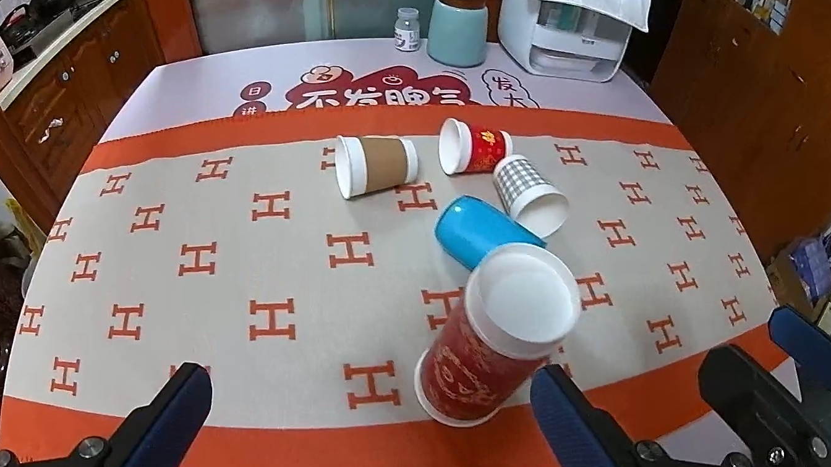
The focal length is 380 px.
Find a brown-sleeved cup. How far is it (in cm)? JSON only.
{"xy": [376, 164], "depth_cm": 44.1}
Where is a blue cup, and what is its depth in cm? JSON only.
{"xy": [483, 228], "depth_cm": 38.2}
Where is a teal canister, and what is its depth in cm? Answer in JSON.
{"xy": [459, 27], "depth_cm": 61.8}
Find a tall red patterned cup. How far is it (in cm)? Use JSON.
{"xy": [483, 345], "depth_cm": 20.9}
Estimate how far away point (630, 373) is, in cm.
34.5
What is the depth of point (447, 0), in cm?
59.5
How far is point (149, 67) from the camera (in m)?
1.96
